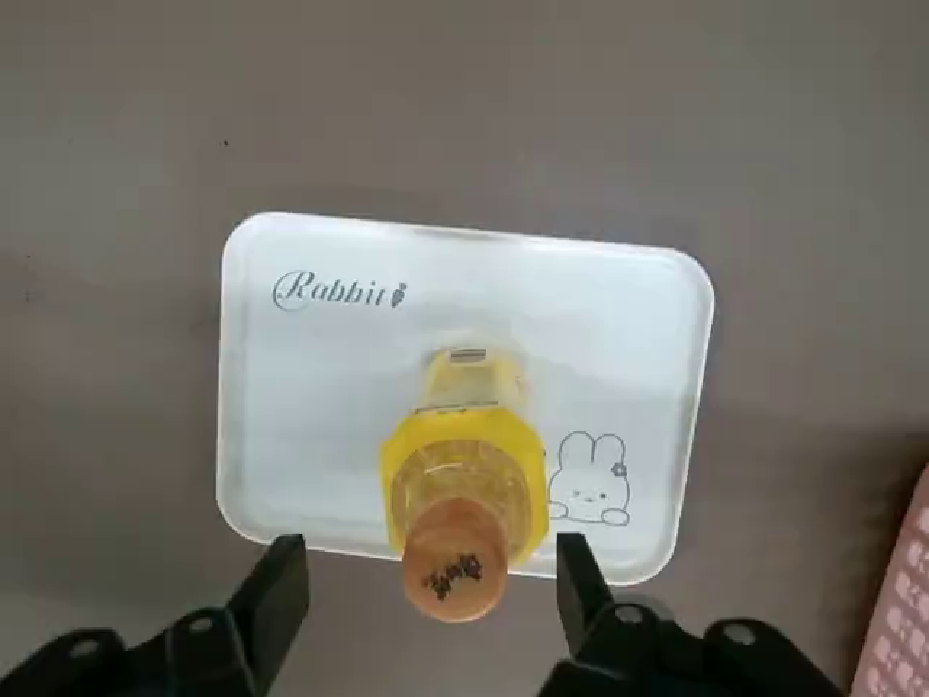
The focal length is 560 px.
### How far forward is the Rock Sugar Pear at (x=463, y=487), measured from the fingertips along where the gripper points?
~0.018m

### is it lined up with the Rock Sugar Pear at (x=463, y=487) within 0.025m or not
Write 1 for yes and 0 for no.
1

